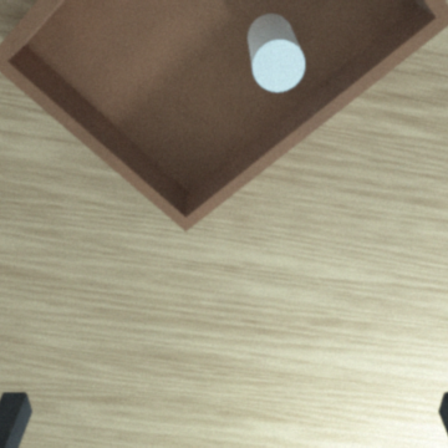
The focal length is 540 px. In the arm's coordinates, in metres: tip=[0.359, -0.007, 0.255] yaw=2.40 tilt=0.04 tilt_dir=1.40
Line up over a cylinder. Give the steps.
Cylinder: pixel (275, 54)
Spot straight below the gripper: (226, 83)
Error right in the image ~ 0.023 m
Error up in the image ~ 0.032 m
Image right, in the arm's axes = (cos(yaw), sin(yaw)) = (cos(2.40), sin(2.40)) = (-0.737, 0.675)
Image up, in the arm's axes = (-sin(yaw), cos(yaw)) = (-0.675, -0.737)
Move = error right * image right + error up * image up = 0.023 * (-0.737, 0.675) + 0.032 * (-0.675, -0.737) = (-0.039, -0.008) m
Target = tip + move = (0.359, -0.007) + (-0.039, -0.008) = (0.320, -0.015) m
Distance to move = sqrt((-0.039)**2 + (-0.008)**2) = 0.040 m
Lined up before moving (within 0.02 m)? 0.040 >= 0.02, so no
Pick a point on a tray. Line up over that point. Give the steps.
Tray: pixel (199, 82)
Spot straight below the gripper: (226, 83)
Error right in the image ~ -0.016 m
Error up in the image ~ 0.000 m
Image right, in the arm's axes = (cos(yaw), sin(yaw)) = (cos(2.40), sin(2.40)) = (-0.737, 0.675)
Image up, in the arm's axes = (-sin(yaw), cos(yaw)) = (-0.675, -0.737)
Move = error right * image right + error up * image up = -0.016 * (-0.737, 0.675) + 0.000 * (-0.675, -0.737) = (0.012, -0.011) m
Target = tip + move = (0.359, -0.007) + (0.012, -0.011) = (0.371, -0.018) m
Distance to move = sqrt(0.012**2 + (-0.011)**2) = 0.016 m
Lined up before moving (within 0.02 m)? 0.016 < 0.02, so yes
